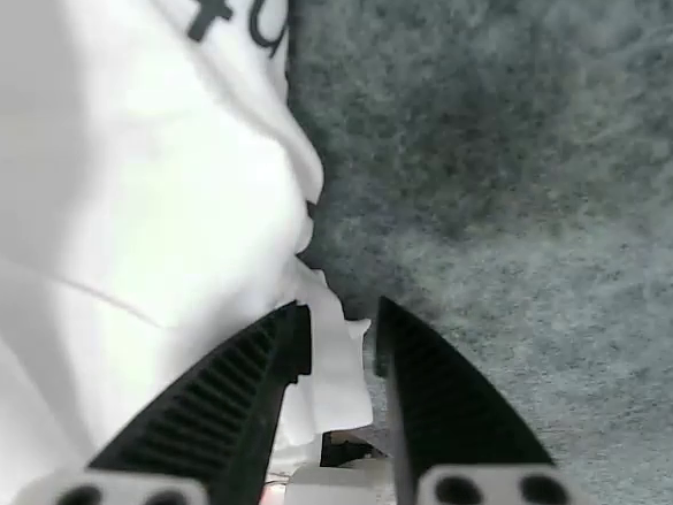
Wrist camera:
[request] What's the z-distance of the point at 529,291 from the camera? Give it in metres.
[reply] 0.154 m, roughly.
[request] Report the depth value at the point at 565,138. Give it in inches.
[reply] About 4.3 in.
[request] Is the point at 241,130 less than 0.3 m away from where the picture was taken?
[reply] Yes.
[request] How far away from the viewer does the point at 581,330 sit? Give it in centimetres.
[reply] Maybe 16.9 cm.
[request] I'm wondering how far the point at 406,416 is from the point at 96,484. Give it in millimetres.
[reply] About 50 mm.
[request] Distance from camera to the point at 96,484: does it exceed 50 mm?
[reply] Yes.
